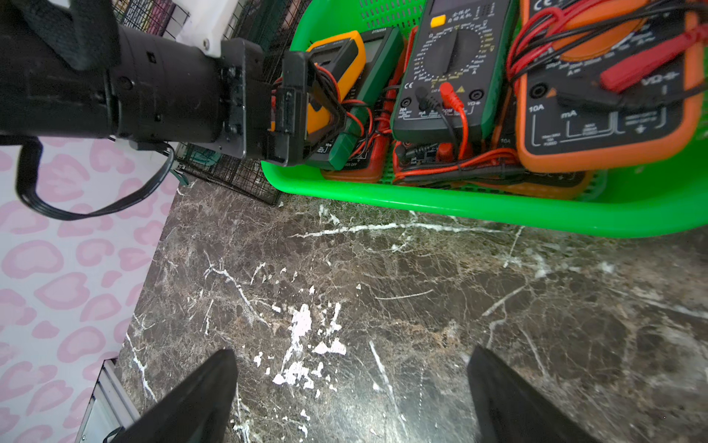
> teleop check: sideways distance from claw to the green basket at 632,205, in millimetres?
148 millimetres to the right
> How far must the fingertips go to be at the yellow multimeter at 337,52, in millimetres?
260 millimetres
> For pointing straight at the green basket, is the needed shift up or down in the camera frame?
Up
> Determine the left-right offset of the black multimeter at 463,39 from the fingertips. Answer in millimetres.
92 millimetres to the right
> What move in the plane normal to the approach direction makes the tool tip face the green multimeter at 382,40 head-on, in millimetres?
33 millimetres to the right, then 134 millimetres up
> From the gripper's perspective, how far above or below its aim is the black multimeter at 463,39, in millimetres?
123 millimetres up
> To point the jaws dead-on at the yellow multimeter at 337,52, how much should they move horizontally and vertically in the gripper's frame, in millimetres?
15 millimetres to the left, then 118 millimetres up
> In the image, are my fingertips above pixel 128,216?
Nope
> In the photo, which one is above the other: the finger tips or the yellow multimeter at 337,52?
The yellow multimeter at 337,52
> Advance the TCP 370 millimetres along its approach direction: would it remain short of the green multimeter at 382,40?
Nope
